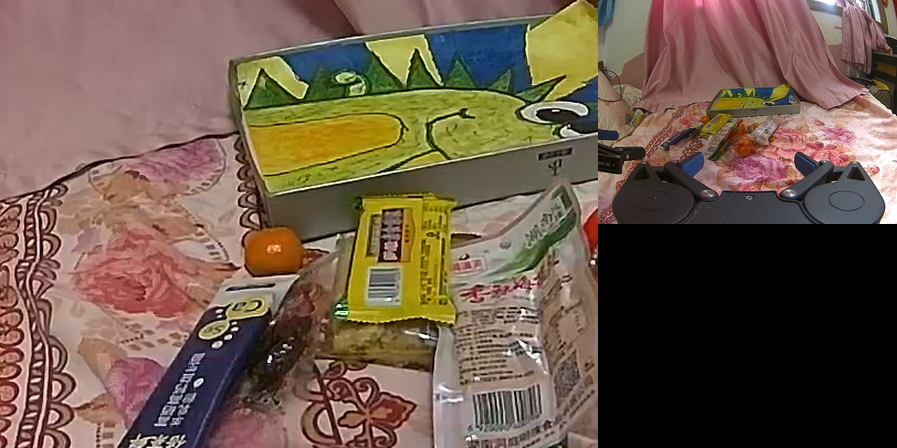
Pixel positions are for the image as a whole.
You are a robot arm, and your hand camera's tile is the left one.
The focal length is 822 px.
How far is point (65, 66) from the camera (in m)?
0.671
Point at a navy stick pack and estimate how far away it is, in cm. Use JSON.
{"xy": [189, 396], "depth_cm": 36.0}
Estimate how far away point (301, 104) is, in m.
0.653
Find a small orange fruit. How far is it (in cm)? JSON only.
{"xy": [272, 250], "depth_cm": 46.0}
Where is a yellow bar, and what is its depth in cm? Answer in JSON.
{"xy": [398, 258], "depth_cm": 41.3}
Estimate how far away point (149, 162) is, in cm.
58.5
